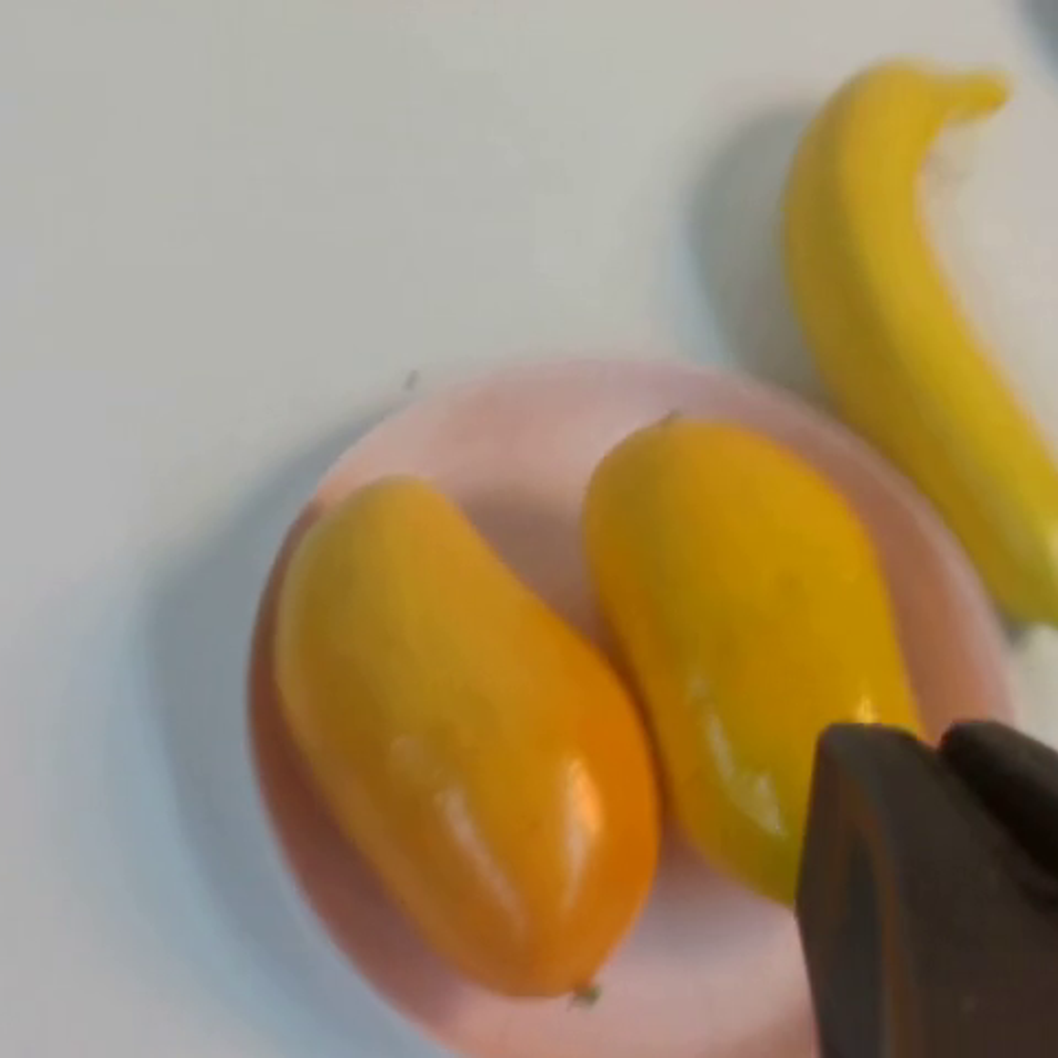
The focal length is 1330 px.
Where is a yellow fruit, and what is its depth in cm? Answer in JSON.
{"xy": [743, 620], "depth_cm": 27.9}
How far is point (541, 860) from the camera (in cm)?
25.7
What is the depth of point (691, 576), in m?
0.285
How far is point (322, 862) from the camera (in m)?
0.297
